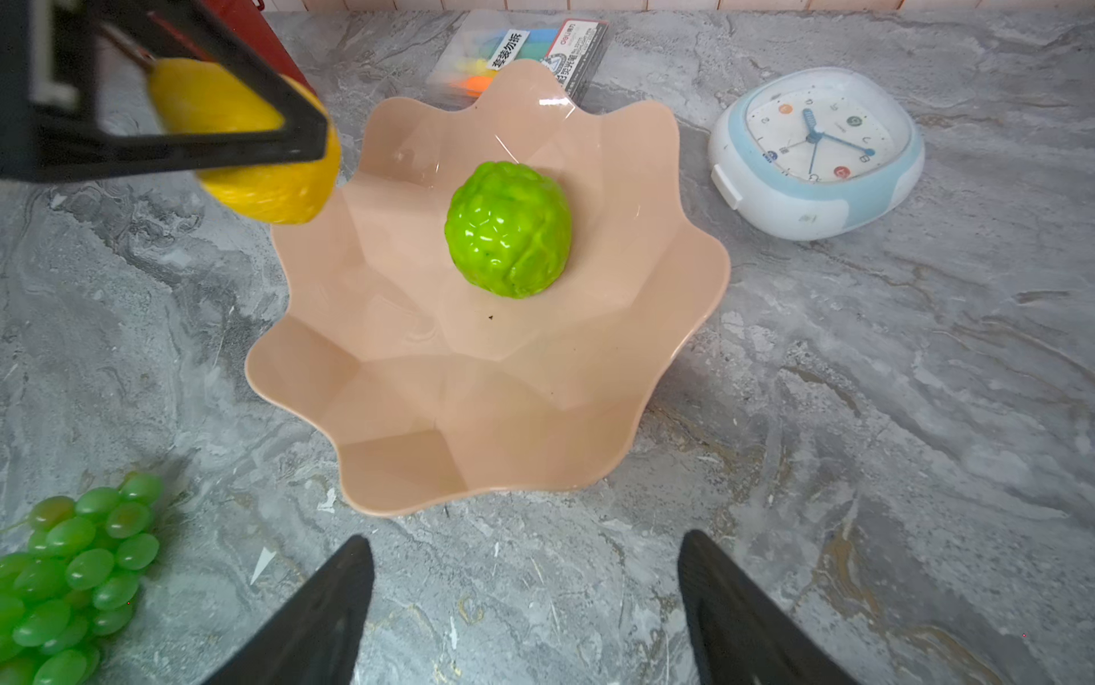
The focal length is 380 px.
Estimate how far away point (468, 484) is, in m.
0.17
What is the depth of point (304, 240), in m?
0.24
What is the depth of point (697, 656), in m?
0.09
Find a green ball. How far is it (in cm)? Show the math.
Position in the image: (507, 224)
Endpoints: (448, 214), (570, 244)
Size in pixels = sqrt((570 - 448)^2 + (244 - 214)^2) = 126 px
Physical size ≈ 6.8 cm
Depth = focal length * physical size / size in pixels = 380 * 6.8 / 126 = 20.5 cm
